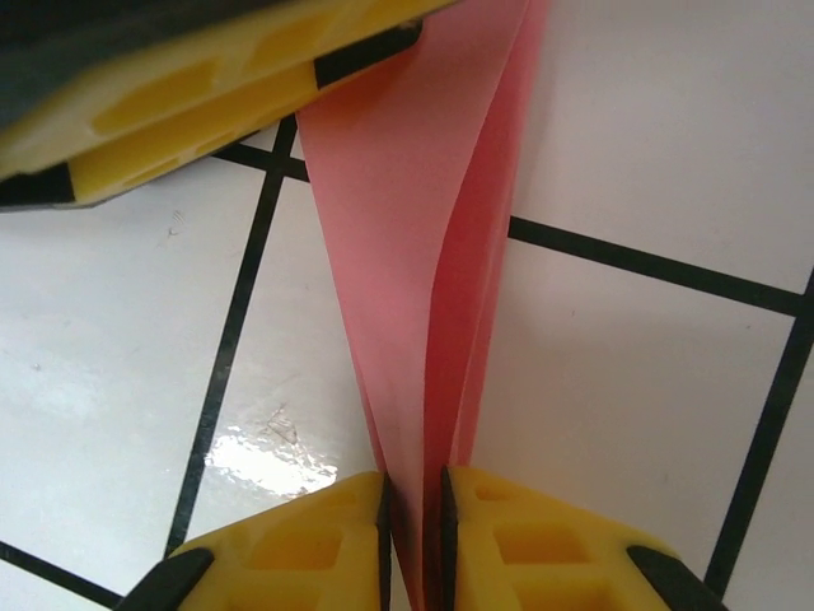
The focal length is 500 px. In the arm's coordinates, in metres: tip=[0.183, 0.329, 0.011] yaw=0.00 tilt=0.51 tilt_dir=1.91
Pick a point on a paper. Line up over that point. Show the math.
Paper: at (411, 147)
Spot straight below the gripper: (417, 496)
Offset right in the picture ≈ 0.001 m
Offset up in the picture ≈ 0.063 m
Picture right, in the arm's axes = (cos(yaw), sin(yaw)) = (cos(0.00), sin(0.00)) = (1.000, 0.000)
Picture up, in the arm's axes = (-sin(yaw), cos(yaw)) = (0.000, 1.000)
Move = offset right × picture right + offset up × picture up = 0.001 × (1.000, 0.000) + 0.063 × (0.000, 1.000) = (0.001, 0.063) m
Goal = tip + move = (0.183, 0.329) + (0.001, 0.063) = (0.184, 0.392) m
Distance to move = √(0.001² + 0.063²) = 0.063 m
Already lined up (within 0.02 m)? 0.063 ≥ 0.02, so no
